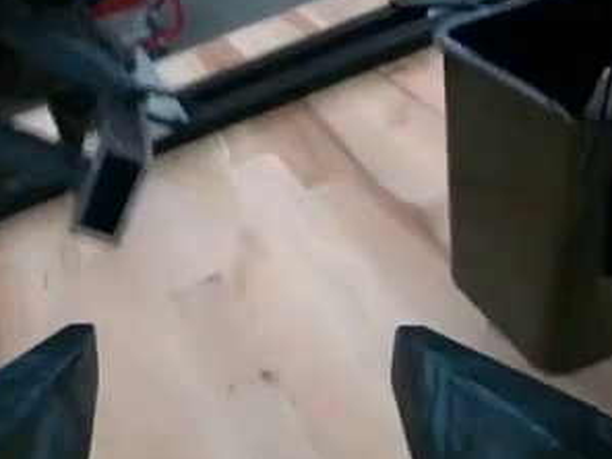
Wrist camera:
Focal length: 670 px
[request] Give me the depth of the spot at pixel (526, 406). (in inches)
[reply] 3.1 inches
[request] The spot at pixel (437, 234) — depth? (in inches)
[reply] 18.2 inches
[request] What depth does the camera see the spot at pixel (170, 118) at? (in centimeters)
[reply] 59.0 centimeters
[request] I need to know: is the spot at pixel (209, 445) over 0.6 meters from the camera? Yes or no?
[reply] no
